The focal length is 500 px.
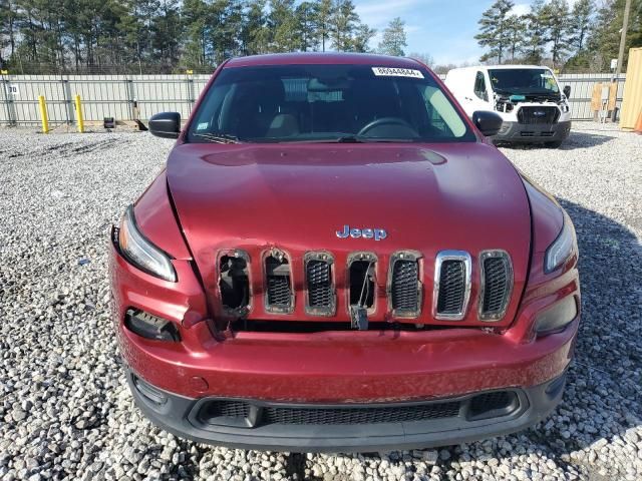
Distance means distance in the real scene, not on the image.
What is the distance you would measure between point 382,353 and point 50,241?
4445 millimetres

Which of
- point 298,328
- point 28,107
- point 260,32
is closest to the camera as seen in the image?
point 298,328

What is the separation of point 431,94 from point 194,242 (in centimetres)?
211

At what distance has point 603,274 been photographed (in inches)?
161

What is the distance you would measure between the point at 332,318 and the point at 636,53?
18.5 metres

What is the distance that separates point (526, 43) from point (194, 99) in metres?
51.9

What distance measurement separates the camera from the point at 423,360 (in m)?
1.65

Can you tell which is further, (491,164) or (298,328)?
(491,164)

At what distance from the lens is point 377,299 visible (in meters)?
1.72

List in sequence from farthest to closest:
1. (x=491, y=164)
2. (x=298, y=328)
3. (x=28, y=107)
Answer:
1. (x=28, y=107)
2. (x=491, y=164)
3. (x=298, y=328)

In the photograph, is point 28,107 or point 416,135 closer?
point 416,135

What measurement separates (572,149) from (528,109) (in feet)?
5.41

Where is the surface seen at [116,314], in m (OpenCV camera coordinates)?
(-0.77, 0.28, 1.91)

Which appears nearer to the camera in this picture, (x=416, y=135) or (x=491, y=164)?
(x=491, y=164)

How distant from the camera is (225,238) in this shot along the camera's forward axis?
68.7 inches

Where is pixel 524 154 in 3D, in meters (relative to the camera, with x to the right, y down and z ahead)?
(4.64, -1.96, 11.51)

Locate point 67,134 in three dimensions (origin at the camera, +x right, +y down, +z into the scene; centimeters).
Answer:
(-880, -368, 1750)

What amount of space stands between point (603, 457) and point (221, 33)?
61.6 m

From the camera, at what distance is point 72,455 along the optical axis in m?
2.09

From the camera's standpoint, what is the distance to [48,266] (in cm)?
432

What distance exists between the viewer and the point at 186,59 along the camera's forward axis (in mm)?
55281

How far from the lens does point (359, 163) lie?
231 cm

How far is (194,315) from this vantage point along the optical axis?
1.70 meters
